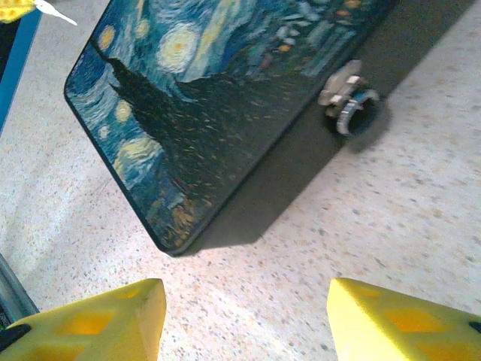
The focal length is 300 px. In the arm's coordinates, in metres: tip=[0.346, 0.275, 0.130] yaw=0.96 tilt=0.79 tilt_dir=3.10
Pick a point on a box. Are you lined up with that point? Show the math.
Box: pixel (225, 98)
Where the gripper would land if lowered straight down: (331, 263)
Gap right in the picture ≈ -0.026 m
Gap up in the picture ≈ 0.087 m
Picture right, in the arm's axes = (cos(yaw), sin(yaw)) = (cos(0.96), sin(0.96)) = (0.574, 0.819)
Picture up, in the arm's axes = (-sin(yaw), cos(yaw)) = (-0.819, 0.574)
Move = gap right × picture right + gap up × picture up = -0.026 × (0.574, 0.819) + 0.087 × (-0.819, 0.574) = (-0.086, 0.029) m
Goal = tip + move = (0.346, 0.275) + (-0.086, 0.029) = (0.260, 0.304) m
Distance to move = √((-0.086)² + 0.029²) = 0.091 m
Lined up (within 0.02 m)? 0.091 ≥ 0.02, so no
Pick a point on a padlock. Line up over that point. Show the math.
Padlock: pixel (350, 107)
Where the gripper would land if lowered straight down: (331, 263)
Gap right in the picture ≈ 0.028 m
Gap up in the picture ≈ 0.081 m
Picture right, in the arm's axes = (cos(yaw), sin(yaw)) = (cos(0.96), sin(0.96)) = (0.574, 0.819)
Picture up, in the arm's axes = (-sin(yaw), cos(yaw)) = (-0.819, 0.574)
Move = gap right × picture right + gap up × picture up = 0.028 × (0.574, 0.819) + 0.081 × (-0.819, 0.574) = (-0.050, 0.069) m
Goal = tip + move = (0.346, 0.275) + (-0.050, 0.069) = (0.296, 0.344) m
Distance to move = √((-0.050)² + 0.069²) = 0.085 m
Lined up before moving (within 0.02 m)? 0.085 ≥ 0.02, so no
